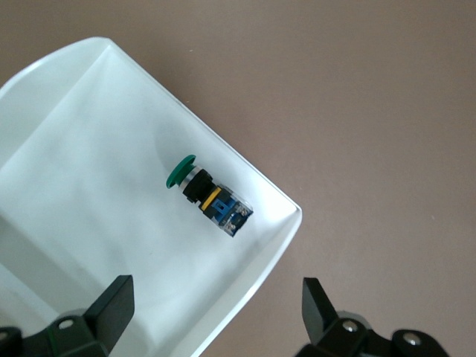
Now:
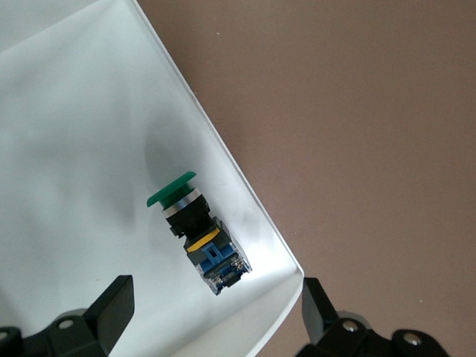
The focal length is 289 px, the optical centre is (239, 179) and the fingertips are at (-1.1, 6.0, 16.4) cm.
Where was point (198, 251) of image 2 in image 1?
[209, 207]
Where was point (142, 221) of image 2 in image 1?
[170, 201]
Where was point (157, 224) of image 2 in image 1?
[180, 200]
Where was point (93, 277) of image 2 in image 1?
[147, 252]
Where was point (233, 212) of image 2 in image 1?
[232, 176]
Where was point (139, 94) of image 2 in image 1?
[141, 113]
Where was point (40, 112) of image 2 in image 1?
[79, 148]
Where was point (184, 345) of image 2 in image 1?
[226, 287]
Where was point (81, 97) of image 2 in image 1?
[103, 129]
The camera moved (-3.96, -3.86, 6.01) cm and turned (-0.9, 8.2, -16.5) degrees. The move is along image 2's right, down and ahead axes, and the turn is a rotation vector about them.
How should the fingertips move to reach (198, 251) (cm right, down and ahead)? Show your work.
Same point in image 1: (209, 207)
Lens distortion: small
Without the rotation = (209, 207) rotated by (0.9, -8.2, 16.5) degrees = (161, 187)
Shift in y = 187 − 251 = -64 px
Pixels from centre = 187 − 179 = 8 px
Depth = (focal length × move down − pixels from centre × move ahead) ÷ shift = (289 × (-3.86) − 8 × 6.01) ÷ (-64) = (-1115.54 − 48.08) ÷ (-64) = -1163.62 ÷ (-64) = 18.2 cm
Right of the camera = (x − centre x) × depth ÷ focal length = (198 − 239) × 18.2 ÷ 289 = -2.6 cm
Down from the camera = (y − centre y) × depth ÷ focal length = (251 − 179) × 18.2 ÷ 289 = 4.5 cm
From the fingertips = (right, down, depth) − fingertips = (-2.6, 4.5, 18.2) − (-1.1, 6.0, 16.4) = (-1.5, -1.5, 1.8) cm
Between the fingers? no
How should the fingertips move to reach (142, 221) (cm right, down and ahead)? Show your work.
Same point in image 1: (170, 201)
Lens distortion: small
Without the rotation = (170, 201) rotated by (0.9, -8.2, 16.5) degrees = (122, 170)
Shift in y = 170 − 221 = -51 px
Pixels from centre = 170 − 179 = -9 px
Depth = (focal length × move down − pixels from centre × move ahead) ÷ shift = (289 × (-3.86) − (-9) × 6.01) ÷ (-51) = (-1115.54 − (-54.09)) ÷ (-51) = -1061.45 ÷ (-51) = 20.8 cm
Right of the camera = (x − centre x) × depth ÷ focal length = (142 − 239) × 20.8 ÷ 289 = -7.0 cm
Down from the camera = (y − centre y) × depth ÷ focal length = (221 − 179) × 20.8 ÷ 289 = 3.0 cm
From the fingertips = (right, down, depth) − fingertips = (-7.0, 3.0, 20.8) − (-1.1, 6.0, 16.4) = (-5.9, -3.0, 4.4) cm
Between the fingers? no
